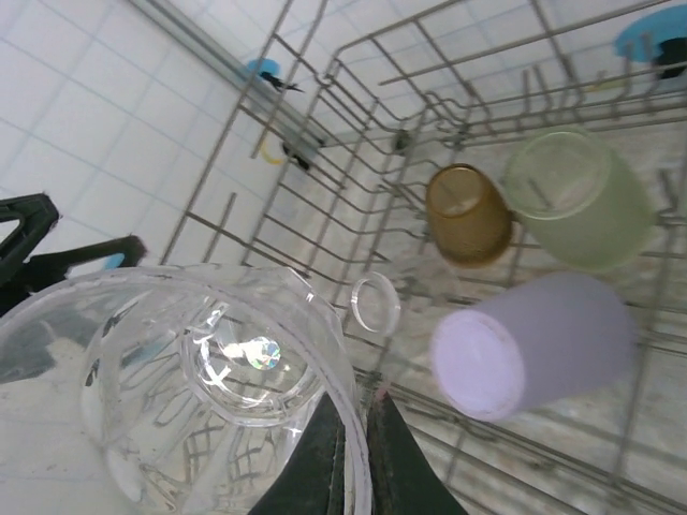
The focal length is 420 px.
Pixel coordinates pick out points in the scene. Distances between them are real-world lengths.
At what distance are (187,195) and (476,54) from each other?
1.576ft

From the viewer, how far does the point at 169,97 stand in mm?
651

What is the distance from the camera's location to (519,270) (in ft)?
1.318

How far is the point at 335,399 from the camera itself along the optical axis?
83 mm

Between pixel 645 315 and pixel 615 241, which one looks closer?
pixel 615 241

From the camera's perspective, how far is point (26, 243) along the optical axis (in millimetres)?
194

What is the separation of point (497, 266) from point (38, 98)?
24.15 inches

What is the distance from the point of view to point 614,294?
28.6cm

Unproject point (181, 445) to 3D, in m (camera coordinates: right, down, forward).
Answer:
(-0.055, 0.063, 0.139)

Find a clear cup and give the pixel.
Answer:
(204, 376)

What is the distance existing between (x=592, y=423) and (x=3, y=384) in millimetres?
351

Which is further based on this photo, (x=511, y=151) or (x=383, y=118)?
(x=383, y=118)

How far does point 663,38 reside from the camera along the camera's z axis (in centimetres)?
37.4

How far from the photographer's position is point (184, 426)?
14.1cm

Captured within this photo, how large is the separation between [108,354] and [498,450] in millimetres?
324

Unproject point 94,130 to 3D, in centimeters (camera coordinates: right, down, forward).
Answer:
(-36.0, -18.2, 59.3)

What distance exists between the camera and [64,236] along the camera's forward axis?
1.926 feet

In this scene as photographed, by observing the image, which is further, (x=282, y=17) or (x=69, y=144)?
(x=69, y=144)
